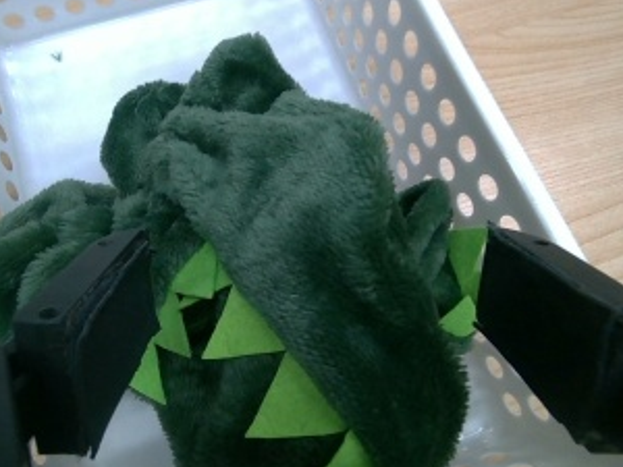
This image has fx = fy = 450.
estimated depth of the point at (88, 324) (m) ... 0.066
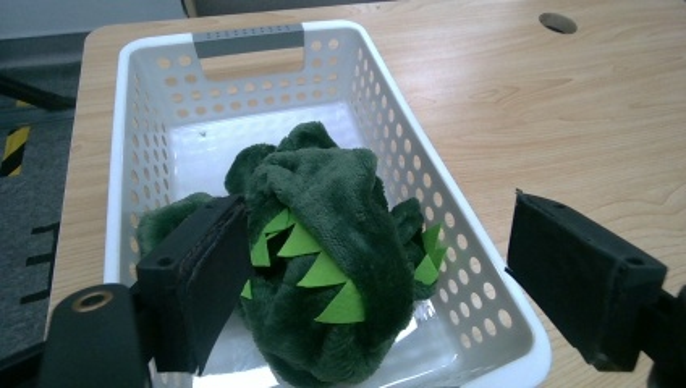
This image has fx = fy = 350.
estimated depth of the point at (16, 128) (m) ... 1.016
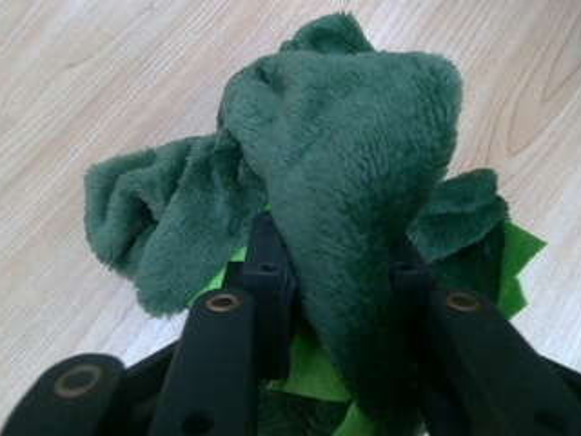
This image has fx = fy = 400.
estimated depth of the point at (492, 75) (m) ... 0.223
